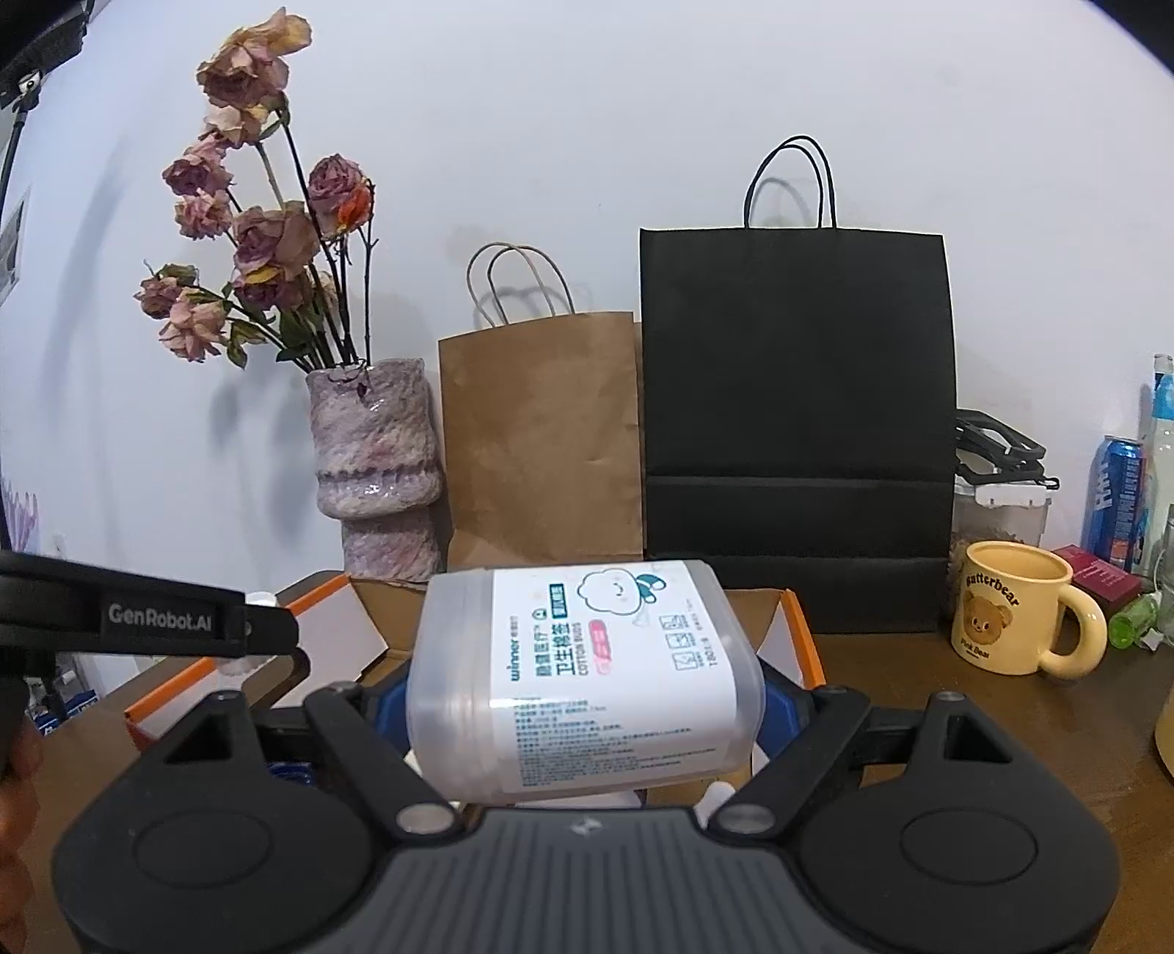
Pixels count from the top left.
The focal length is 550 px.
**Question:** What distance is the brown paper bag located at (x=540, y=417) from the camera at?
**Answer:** 487 mm

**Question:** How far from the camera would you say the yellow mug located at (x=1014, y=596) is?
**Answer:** 294 mm

